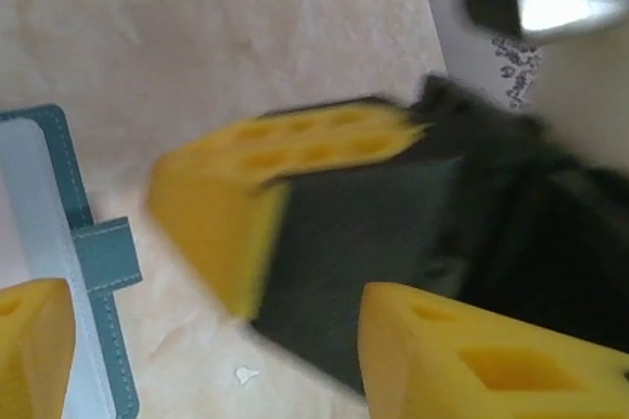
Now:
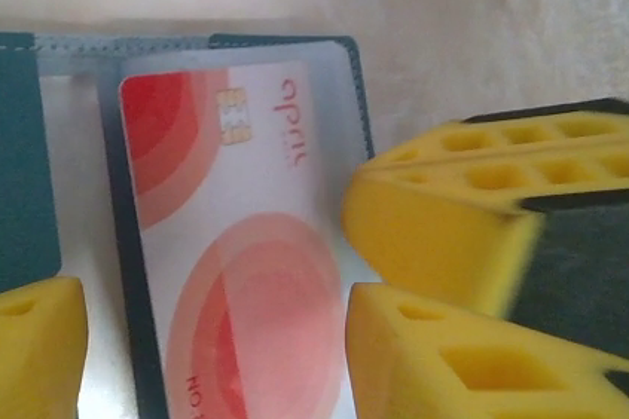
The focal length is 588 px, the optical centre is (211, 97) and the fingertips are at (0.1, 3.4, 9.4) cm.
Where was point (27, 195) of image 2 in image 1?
out of view
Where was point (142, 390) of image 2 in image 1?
out of view
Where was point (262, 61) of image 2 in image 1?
out of view
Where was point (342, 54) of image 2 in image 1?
[36, 129]
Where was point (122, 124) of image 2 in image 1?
out of view
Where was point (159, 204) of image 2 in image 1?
out of view
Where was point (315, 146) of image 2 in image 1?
[8, 215]
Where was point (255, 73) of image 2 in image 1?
out of view
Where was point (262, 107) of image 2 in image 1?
out of view
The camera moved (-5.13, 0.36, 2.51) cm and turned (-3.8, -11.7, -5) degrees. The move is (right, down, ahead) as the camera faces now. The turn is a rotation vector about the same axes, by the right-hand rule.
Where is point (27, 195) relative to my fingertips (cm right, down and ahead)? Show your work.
In image 1: out of view, so can't triangulate
Depth by eye ~ 9.5 cm
Right of the camera = (x - centre x) * depth / focal length = (27 - 211) * 9.5 / 588 = -3.0 cm
Down from the camera = (y - centre y) * depth / focal length = (195 - 97) * 9.5 / 588 = 1.6 cm
From the fingertips = (right, down, depth) - fingertips = (-3.0, 1.6, 9.5) - (0.1, 3.4, 9.4) = (-3.1, -1.8, 0.1) cm
Between the fingers? maybe
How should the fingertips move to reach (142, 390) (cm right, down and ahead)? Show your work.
In image 1: out of view, so can't triangulate
Depth by eye ~ 11.1 cm
Right of the camera = (x - centre x) * depth / focal length = (142 - 211) * 11.1 / 588 = -1.3 cm
Down from the camera = (y - centre y) * depth / focal length = (390 - 97) * 11.1 / 588 = 5.5 cm
From the fingertips = (right, down, depth) - fingertips = (-1.3, 5.5, 11.1) - (0.1, 3.4, 9.4) = (-1.4, 2.1, 1.7) cm
Between the fingers? no
